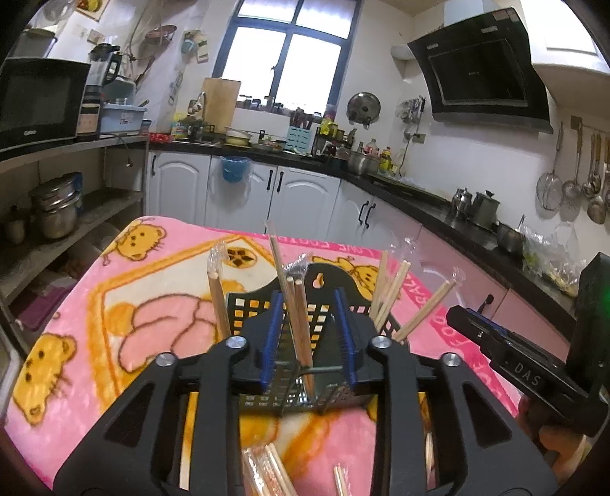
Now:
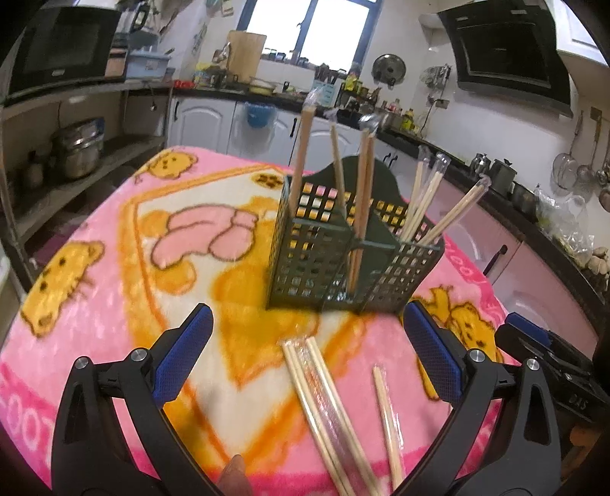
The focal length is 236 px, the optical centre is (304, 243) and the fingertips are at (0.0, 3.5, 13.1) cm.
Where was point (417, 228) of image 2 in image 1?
[383, 325]
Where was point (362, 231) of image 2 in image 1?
[308, 359]
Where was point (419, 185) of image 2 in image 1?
[384, 277]
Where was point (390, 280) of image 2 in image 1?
[349, 388]
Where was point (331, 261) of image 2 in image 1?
[280, 384]
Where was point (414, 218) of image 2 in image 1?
[379, 314]
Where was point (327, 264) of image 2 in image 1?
[276, 386]
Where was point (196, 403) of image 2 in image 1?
out of view
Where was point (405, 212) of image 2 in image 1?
[369, 310]
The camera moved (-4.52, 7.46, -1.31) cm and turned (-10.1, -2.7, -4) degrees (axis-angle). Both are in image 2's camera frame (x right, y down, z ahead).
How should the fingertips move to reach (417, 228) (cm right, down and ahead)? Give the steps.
Match in image 1: (383, 325)
Lens distortion: too large to triangulate
Depth by eye ≈ 26.4 cm
Right of the camera ≈ 13.8 cm
Down from the camera ≈ -1.8 cm
Offset = (right, down, depth) − fingertips = (13.8, -1.8, 26.4) − (0.0, 3.5, 13.1) = (13.8, -5.3, 13.3) cm
Between the fingers? no
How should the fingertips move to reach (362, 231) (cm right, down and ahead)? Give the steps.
Match in image 1: (308, 359)
Lens distortion: too large to triangulate
Depth by eye ≈ 20.1 cm
Right of the camera = (x − centre x) × depth / focal length = (362 − 304) × 20.1 / 236 = 4.9 cm
Down from the camera = (y − centre y) × depth / focal length = (231 − 243) × 20.1 / 236 = -1.0 cm
Offset = (right, down, depth) − fingertips = (4.9, -1.0, 20.1) − (0.0, 3.5, 13.1) = (4.9, -4.5, 7.0) cm
Between the fingers? no
